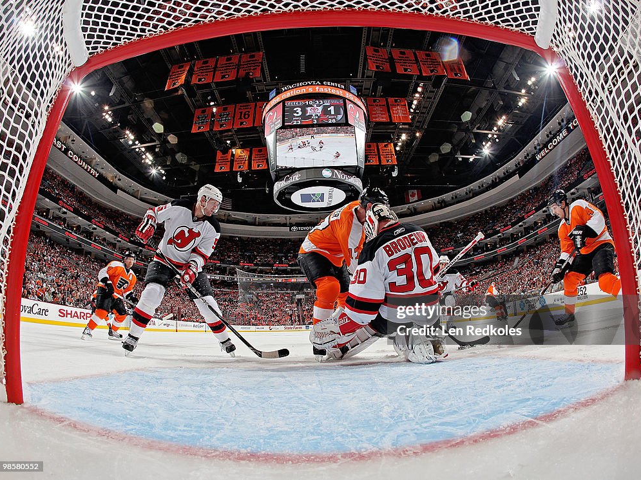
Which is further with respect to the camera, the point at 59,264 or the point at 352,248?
the point at 59,264

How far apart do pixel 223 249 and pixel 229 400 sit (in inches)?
915

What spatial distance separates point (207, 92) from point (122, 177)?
7518 millimetres

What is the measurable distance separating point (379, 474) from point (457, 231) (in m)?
23.4

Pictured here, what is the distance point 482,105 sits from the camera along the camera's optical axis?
15.6 m

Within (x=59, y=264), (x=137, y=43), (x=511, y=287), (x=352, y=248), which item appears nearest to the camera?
(x=137, y=43)

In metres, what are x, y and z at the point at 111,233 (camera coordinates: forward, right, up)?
(17.24, -9.98, 0.32)

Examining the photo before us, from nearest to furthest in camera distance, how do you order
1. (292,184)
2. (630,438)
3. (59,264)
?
(630,438)
(292,184)
(59,264)

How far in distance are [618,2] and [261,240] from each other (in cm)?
2522

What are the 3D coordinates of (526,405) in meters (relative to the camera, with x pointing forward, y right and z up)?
(1.02, 0.59, -0.47)

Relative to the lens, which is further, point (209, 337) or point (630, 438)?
point (209, 337)

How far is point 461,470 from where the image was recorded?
26.1 inches

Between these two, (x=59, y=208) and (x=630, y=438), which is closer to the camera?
(x=630, y=438)

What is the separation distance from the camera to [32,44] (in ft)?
4.25

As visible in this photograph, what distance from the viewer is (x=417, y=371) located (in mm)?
1806

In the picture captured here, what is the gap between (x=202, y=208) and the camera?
328 centimetres

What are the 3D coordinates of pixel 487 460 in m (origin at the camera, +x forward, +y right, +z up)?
(0.69, 0.32, -0.43)

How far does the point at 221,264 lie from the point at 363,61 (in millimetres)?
14070

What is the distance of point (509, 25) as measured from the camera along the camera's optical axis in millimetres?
1308

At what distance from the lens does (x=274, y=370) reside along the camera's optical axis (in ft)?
6.96

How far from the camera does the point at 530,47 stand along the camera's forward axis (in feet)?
4.34

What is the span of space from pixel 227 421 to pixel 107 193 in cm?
2029

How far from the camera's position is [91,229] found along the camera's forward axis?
17.3 metres
